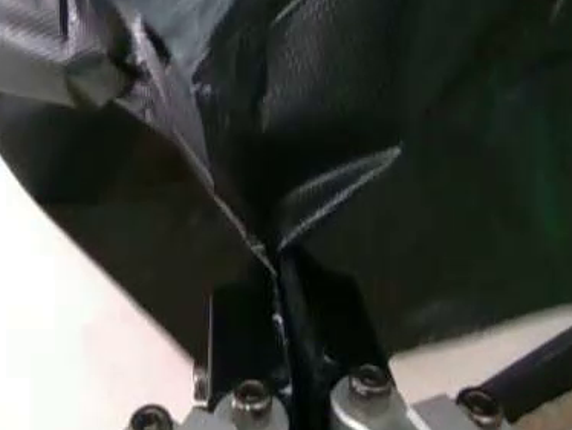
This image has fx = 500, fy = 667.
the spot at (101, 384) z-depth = 0.452 meters
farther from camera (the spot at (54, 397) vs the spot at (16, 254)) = the spot at (54, 397)
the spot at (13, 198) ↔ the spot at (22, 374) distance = 0.162 meters
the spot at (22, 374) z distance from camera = 0.439 meters
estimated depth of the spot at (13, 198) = 0.347 meters
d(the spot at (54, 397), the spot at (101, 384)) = 0.053 meters
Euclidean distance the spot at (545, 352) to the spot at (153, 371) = 0.343 meters
